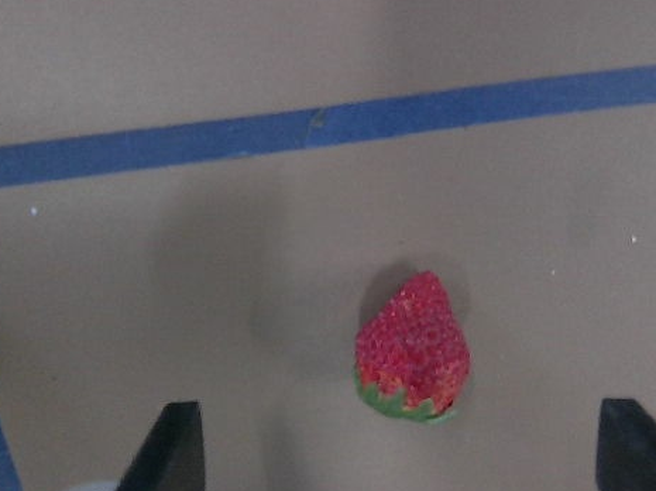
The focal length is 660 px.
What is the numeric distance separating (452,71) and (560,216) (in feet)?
0.172

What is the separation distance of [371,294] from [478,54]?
0.070 meters

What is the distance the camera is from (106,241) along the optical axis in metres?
0.170

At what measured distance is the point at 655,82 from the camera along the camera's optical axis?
17.4 centimetres

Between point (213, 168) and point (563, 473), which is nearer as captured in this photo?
point (213, 168)

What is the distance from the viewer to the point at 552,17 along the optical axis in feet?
0.542

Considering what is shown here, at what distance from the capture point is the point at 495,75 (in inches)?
6.63

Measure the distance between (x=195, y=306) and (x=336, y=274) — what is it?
3.9cm

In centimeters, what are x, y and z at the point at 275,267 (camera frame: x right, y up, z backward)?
(-1.4, -0.6, -17.8)

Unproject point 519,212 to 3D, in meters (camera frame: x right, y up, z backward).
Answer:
(0.053, 0.009, -0.182)

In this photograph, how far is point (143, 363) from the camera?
183 millimetres

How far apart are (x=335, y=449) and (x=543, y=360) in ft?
0.228

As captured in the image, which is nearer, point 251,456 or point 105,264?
point 105,264

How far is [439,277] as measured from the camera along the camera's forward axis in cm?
18.6

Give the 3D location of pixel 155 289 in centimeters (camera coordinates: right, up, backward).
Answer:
(-4.5, -1.2, -17.6)

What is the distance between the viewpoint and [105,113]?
0.524ft

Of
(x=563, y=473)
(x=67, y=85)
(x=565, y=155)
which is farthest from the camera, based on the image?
(x=563, y=473)

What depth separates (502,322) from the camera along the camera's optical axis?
19.3 centimetres

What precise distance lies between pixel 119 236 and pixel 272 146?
1.79 inches

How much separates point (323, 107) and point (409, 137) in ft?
0.078

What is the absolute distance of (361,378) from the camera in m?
0.177

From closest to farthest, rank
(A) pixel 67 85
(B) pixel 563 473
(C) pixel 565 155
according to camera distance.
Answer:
1. (A) pixel 67 85
2. (C) pixel 565 155
3. (B) pixel 563 473

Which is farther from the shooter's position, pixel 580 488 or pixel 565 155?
pixel 580 488
